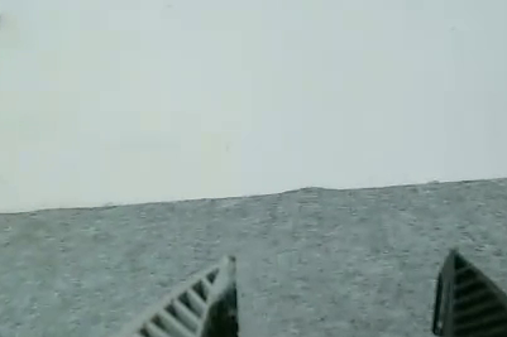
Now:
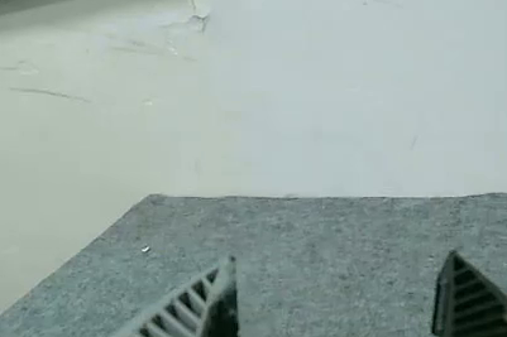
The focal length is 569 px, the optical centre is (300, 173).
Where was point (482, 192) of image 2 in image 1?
[296, 188]
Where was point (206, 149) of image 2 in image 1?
[9, 160]
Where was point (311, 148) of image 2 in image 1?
[127, 153]
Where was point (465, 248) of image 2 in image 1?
[281, 242]
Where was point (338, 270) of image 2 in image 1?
[158, 278]
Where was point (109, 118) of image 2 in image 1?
out of view
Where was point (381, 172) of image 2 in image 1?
[200, 174]
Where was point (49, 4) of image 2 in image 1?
out of view
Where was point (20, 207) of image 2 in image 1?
out of view
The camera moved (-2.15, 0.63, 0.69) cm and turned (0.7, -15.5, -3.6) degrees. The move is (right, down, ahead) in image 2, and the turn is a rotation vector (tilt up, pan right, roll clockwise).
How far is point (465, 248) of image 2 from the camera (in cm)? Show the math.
In image 1: (281, 242)
Lens distortion: small
Without the rotation = (281, 242) rotated by (-0.7, 15.5, 3.6) degrees = (433, 255)
Disparity in x = 433 − 465 = -32 px
Pixels from centre = 433 − 300 = 133 px
Depth = (focal length × move right − pixels from centre × move ahead) / disparity = (569 × (-2.15) − 133 × 0.69) / (-32) = (-1223.35 − 91.77) / (-32) = -1315.12 / (-32) = 41.1 cm
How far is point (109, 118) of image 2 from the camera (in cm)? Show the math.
In image 1: out of view, so can't triangulate
Depth ≈ 59.5 cm
